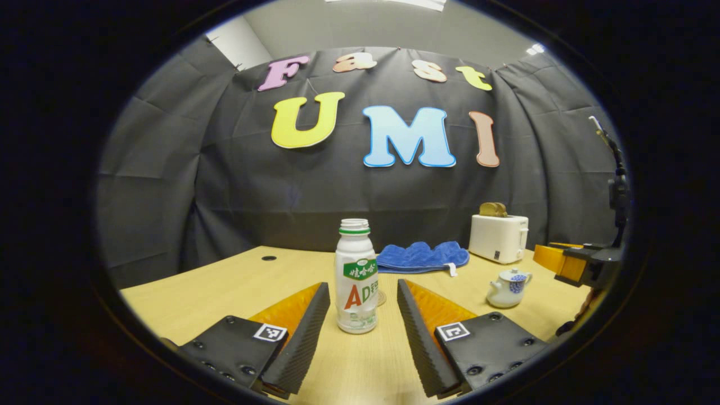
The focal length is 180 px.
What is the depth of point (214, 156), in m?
0.688
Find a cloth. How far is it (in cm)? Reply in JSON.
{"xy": [418, 259], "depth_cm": 50.3}
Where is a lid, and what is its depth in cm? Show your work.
Pixel: (353, 225)
Opposite edges: (340, 226), (368, 226)
Size in pixels = 368 − 340 = 28 px
True size ≈ 3.6 cm
Distance from the camera = focal length × true size / size in pixels = 180 × 3.6 / 28 = 23.1 cm
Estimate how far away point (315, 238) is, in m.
0.711
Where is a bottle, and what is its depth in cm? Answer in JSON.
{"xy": [356, 265], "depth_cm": 20.9}
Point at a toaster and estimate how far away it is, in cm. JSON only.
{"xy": [498, 232], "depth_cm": 45.9}
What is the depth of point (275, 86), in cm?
71.5
